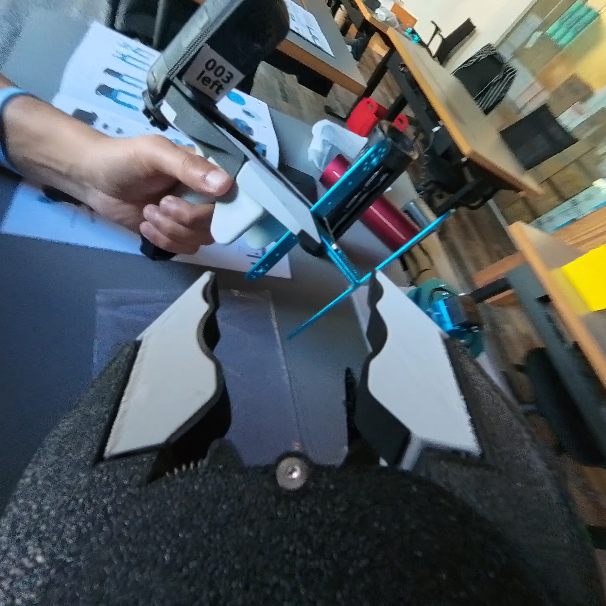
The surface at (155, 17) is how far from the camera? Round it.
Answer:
102 centimeters
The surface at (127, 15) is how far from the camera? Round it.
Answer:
99 centimeters
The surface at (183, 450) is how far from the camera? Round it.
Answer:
6 centimeters
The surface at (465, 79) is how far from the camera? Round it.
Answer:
294 centimeters
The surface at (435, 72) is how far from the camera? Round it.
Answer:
176 centimeters
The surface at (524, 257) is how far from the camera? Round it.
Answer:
217 centimeters
